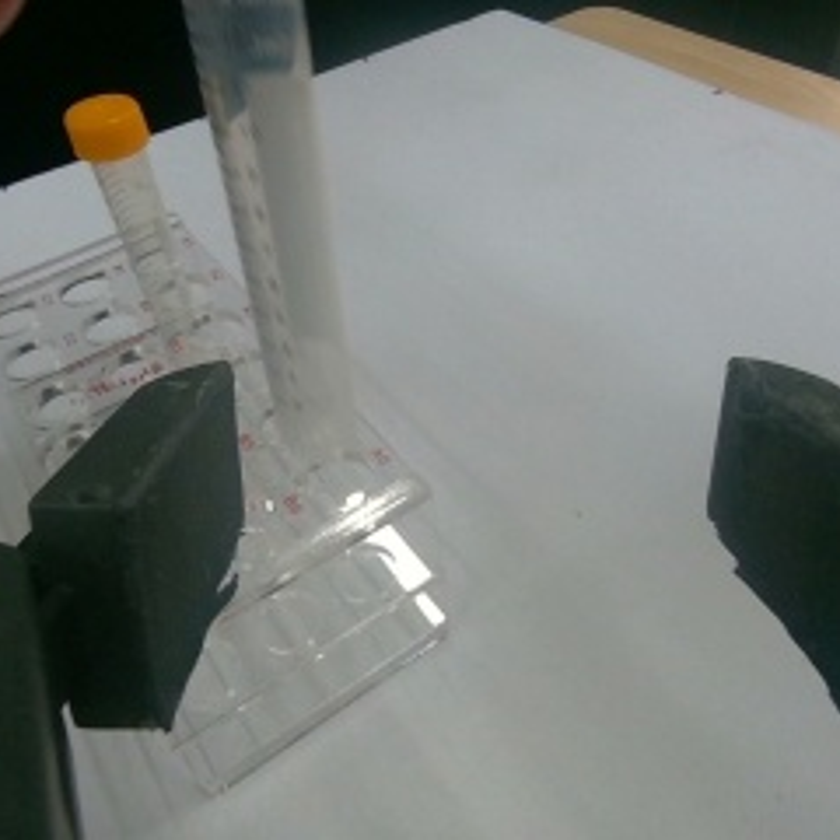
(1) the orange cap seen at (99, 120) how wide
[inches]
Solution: 0.8 in.
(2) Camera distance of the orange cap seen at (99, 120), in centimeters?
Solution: 20.9 cm.
